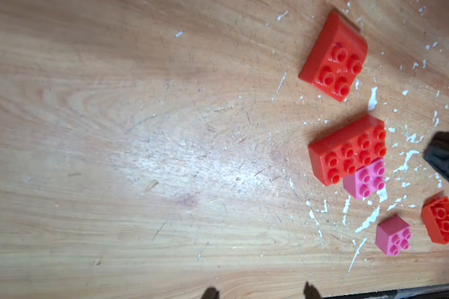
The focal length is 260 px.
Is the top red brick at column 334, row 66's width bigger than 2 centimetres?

Yes.

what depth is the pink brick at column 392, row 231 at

29.2 centimetres.

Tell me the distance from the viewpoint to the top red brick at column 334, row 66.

17.3 centimetres.

